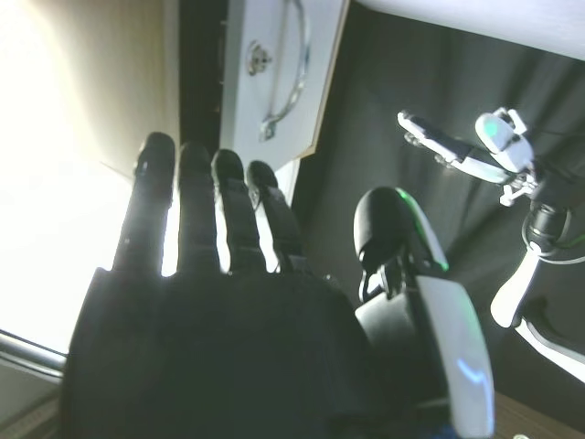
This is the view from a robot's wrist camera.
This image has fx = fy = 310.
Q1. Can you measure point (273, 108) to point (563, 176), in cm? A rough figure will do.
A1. roughly 49 cm

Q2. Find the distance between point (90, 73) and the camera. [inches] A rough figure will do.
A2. roughly 10 in

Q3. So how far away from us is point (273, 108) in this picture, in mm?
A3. roughly 284 mm

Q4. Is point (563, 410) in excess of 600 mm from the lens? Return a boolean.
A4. true

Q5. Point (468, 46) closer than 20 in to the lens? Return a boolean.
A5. false

